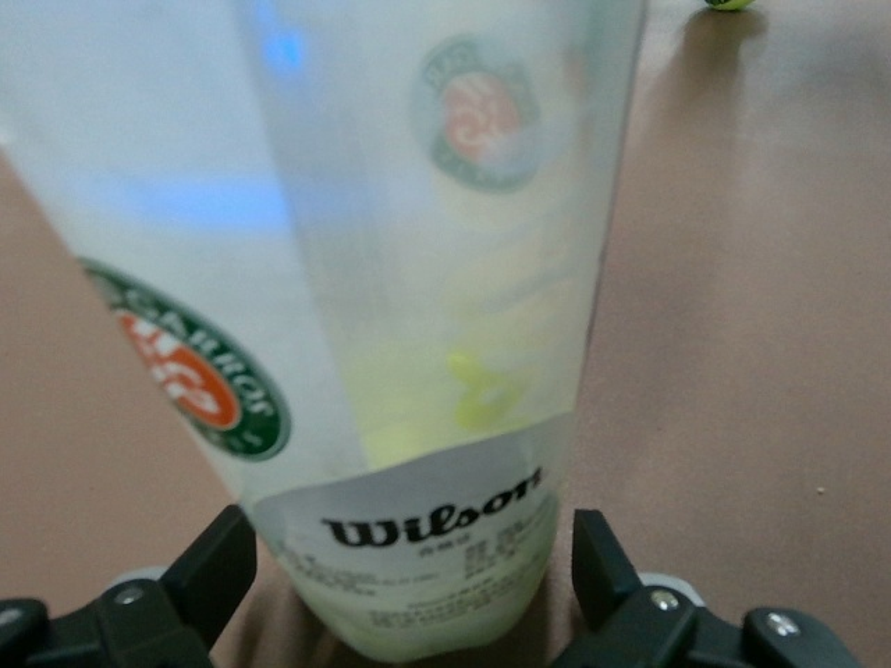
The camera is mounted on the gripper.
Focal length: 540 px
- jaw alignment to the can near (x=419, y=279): 0.01 m to the right; 0.08 m up.
